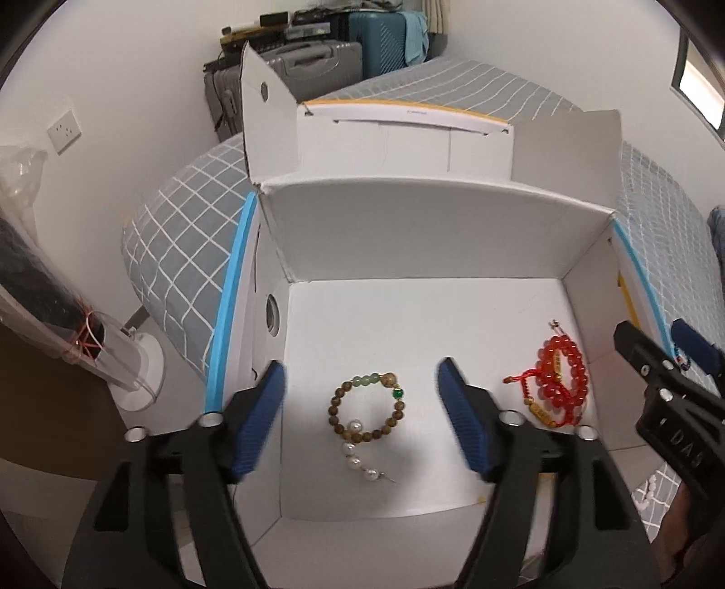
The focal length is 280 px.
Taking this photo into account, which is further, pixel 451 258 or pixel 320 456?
pixel 451 258

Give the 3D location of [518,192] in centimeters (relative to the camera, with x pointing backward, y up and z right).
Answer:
(-18.1, 8.2, 12.3)

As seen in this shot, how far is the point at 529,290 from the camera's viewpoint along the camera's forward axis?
276mm

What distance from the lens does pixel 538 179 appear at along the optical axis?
1.032ft

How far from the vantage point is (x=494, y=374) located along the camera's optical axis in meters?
0.230

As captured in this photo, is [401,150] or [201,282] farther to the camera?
[401,150]

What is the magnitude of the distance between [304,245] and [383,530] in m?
0.235

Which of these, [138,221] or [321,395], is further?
[138,221]

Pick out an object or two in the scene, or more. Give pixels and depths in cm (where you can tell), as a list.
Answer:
- red cord bracelet (559, 378)
- open white cardboard box (431, 236): 22.5 cm
- short pearl strand (353, 462)

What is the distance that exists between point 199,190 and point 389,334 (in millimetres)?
344

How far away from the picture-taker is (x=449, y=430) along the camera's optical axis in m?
0.206

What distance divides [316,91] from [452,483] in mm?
878

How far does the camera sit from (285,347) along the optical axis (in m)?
0.241

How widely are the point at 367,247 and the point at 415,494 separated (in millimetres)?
212

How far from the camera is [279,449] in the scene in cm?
19.6

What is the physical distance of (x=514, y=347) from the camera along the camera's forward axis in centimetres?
24.2

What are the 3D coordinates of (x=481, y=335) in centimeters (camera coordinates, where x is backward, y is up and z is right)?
(-24.9, -3.5, 11.7)

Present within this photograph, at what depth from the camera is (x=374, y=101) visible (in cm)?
33.4
